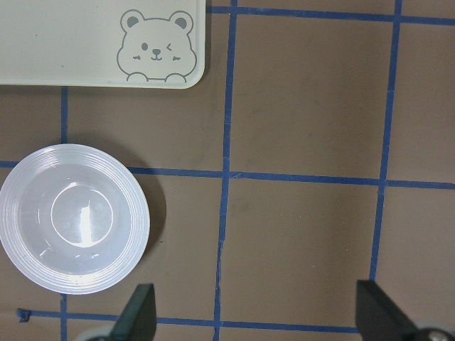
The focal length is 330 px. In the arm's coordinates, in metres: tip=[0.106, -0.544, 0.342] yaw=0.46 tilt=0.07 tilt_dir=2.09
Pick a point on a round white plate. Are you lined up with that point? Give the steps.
Round white plate: at (75, 218)
Going straight down, the gripper lands at: (238, 199)
Offset right in the image ≈ -0.251 m
Offset up in the image ≈ -0.022 m
Image right, in the arm's axes = (cos(yaw), sin(yaw)) = (cos(0.46), sin(0.46)) = (0.896, 0.444)
Image up, in the arm's axes = (-sin(yaw), cos(yaw)) = (-0.444, 0.896)
Move = offset right × image right + offset up × image up = -0.251 × (0.896, 0.444) + (-0.022) × (-0.444, 0.896) = (-0.215, -0.131) m
Target = tip + move = (0.106, -0.544) + (-0.215, -0.131) = (-0.109, -0.675) m
Distance to move = √((-0.215)² + (-0.131)²) = 0.252 m
Lined up (within 0.02 m)? 0.252 ≥ 0.02, so no
